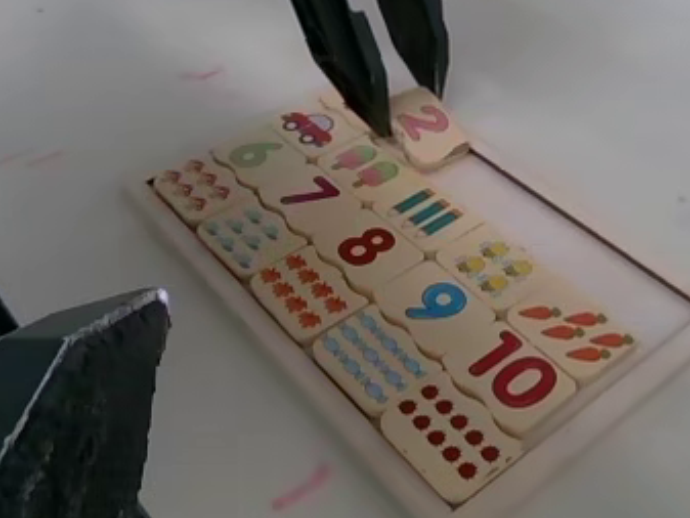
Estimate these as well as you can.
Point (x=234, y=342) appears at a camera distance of 265 millimeters.
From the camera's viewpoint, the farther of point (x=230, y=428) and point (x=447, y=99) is point (x=447, y=99).
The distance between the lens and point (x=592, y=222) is 293 millimeters.
